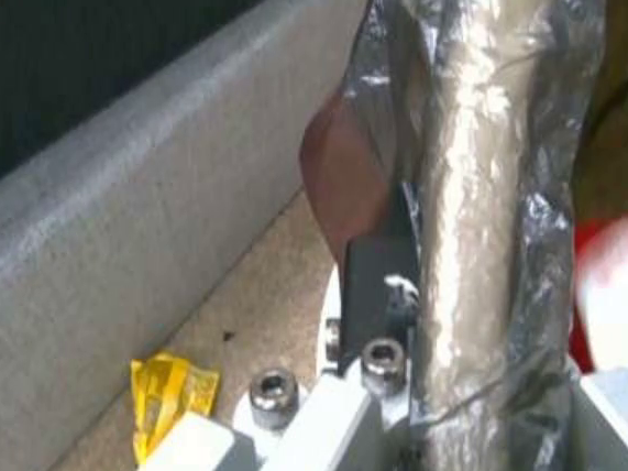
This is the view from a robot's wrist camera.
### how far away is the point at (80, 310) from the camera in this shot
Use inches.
Around 14.4 in

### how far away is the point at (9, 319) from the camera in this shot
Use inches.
Around 12.8 in

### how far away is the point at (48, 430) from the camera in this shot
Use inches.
Around 16.0 in

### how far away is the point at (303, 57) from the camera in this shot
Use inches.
Around 15.8 in

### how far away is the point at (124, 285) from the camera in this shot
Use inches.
Around 15.1 in

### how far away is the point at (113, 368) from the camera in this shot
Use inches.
Around 16.8 in

